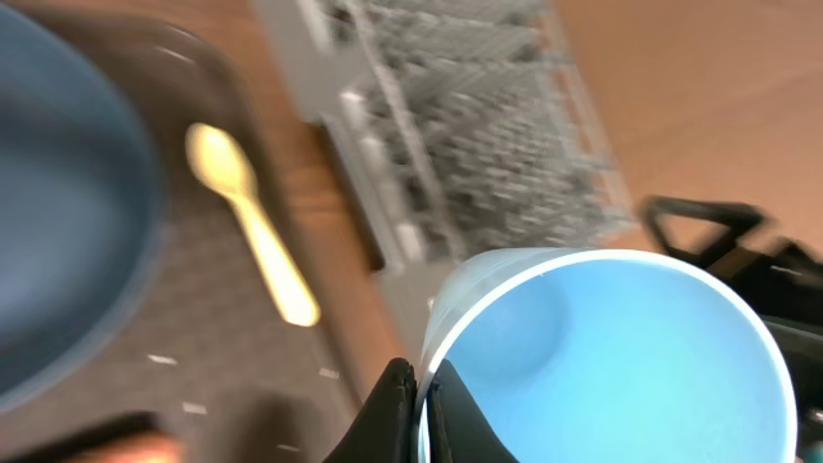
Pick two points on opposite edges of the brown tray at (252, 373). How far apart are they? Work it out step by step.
True size ~ 27.6 cm
Opposite edges: (176, 433), (181, 29)
Size in the image = sqrt((181 - 176)**2 + (433 - 29)**2) = 404 px
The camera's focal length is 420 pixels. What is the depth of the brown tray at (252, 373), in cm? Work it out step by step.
Distance = focal length * true size / size in the image = 420 * 27.6 / 404 = 28.7 cm
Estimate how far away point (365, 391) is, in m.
0.354
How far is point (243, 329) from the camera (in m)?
0.289
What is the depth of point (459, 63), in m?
0.551
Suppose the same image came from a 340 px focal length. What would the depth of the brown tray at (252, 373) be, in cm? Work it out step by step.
Distance = focal length * true size / size in the image = 340 * 27.6 / 404 = 23.2 cm
